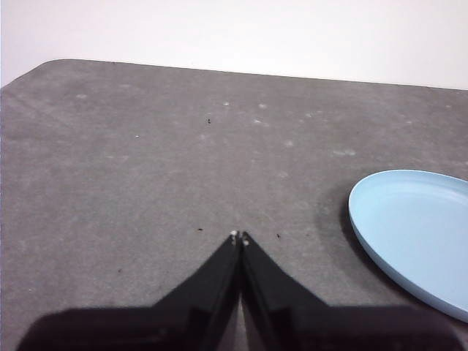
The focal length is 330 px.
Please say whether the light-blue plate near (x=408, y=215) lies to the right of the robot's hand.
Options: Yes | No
Yes
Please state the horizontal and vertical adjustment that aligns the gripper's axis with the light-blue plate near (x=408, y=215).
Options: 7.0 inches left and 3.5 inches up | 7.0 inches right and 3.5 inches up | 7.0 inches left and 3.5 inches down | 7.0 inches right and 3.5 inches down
7.0 inches right and 3.5 inches down
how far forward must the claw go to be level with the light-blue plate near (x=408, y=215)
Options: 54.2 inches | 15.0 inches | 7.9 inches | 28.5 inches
7.9 inches
